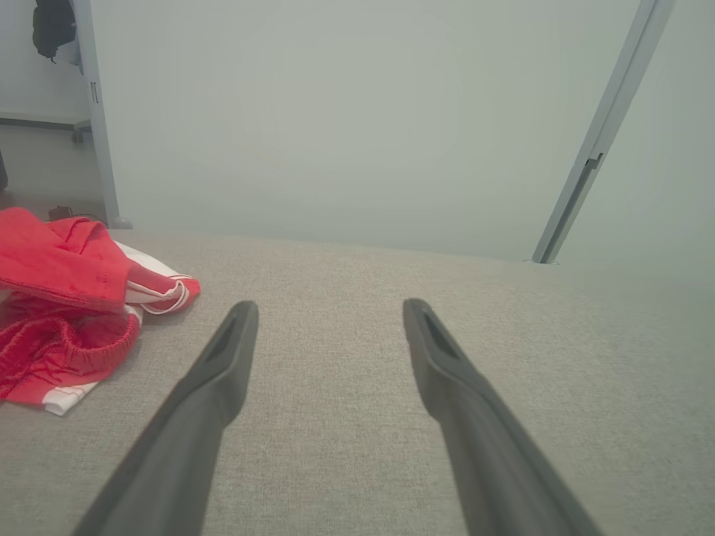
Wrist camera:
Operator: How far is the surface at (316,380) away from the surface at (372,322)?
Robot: 3.7 inches
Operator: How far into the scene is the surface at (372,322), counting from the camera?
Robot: 13.7 inches
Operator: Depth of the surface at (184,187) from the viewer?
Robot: 29.9 inches
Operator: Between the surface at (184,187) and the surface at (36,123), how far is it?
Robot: 103.3 inches
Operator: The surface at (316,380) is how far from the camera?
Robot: 10.8 inches
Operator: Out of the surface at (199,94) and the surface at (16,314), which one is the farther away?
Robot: the surface at (199,94)
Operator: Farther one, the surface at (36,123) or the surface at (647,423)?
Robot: the surface at (36,123)
